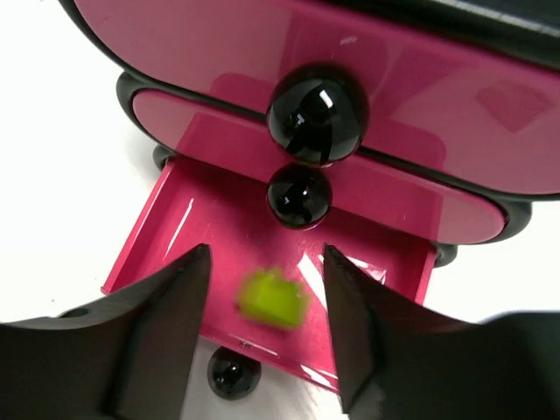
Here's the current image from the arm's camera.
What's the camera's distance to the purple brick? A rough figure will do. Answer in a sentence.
I don't see any purple brick in this image.

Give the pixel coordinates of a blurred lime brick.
(273, 300)

